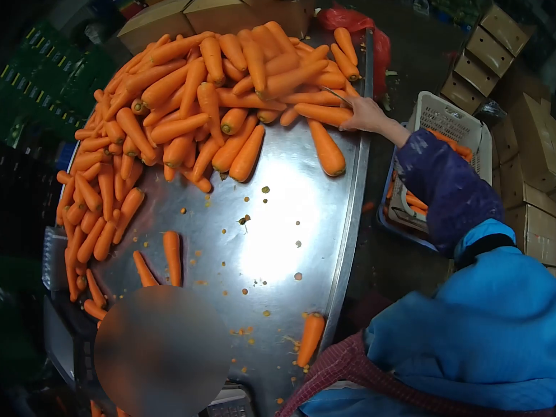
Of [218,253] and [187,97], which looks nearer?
[187,97]

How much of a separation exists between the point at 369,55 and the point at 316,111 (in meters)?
0.302

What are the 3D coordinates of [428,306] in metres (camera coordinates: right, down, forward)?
(0.138, 0.092, 0.156)

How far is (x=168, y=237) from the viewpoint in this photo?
0.467m

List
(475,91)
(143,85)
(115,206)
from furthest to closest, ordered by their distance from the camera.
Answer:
(475,91), (115,206), (143,85)

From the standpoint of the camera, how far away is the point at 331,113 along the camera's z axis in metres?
0.442

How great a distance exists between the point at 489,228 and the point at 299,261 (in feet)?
1.172

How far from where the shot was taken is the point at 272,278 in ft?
1.482

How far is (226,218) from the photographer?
49.6 centimetres

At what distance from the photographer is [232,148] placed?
0.478 meters

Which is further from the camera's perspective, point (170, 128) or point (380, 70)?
point (380, 70)

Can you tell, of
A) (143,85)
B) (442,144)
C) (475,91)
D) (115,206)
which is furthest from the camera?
(475,91)

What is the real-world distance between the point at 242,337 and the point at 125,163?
52.2 cm

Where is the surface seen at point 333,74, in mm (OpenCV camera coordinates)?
(124, -315, 442)

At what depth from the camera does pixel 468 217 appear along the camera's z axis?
190mm

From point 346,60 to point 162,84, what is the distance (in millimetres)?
476

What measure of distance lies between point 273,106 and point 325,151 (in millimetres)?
156

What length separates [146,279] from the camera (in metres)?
0.465

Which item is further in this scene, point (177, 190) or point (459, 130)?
point (459, 130)

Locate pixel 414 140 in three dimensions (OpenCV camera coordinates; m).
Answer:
(0.209, -0.107, 0.284)

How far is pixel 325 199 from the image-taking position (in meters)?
0.472

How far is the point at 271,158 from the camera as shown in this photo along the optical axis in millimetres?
504

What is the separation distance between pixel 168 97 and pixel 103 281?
576 millimetres
